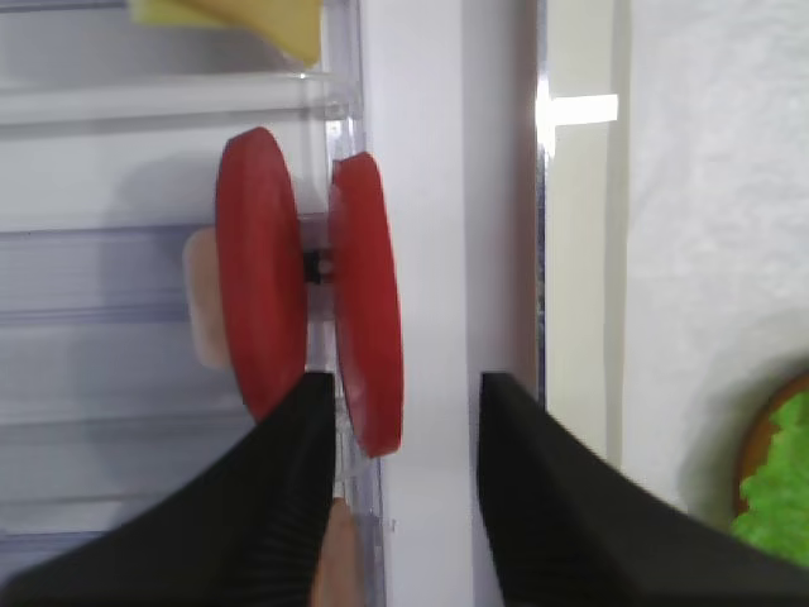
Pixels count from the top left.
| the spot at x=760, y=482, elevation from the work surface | 2.1 centimetres. |
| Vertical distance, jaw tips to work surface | 10.5 centimetres. |
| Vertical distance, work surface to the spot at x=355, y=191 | 7.1 centimetres. |
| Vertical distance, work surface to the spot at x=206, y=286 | 6.3 centimetres. |
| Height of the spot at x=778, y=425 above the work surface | 2.0 centimetres. |
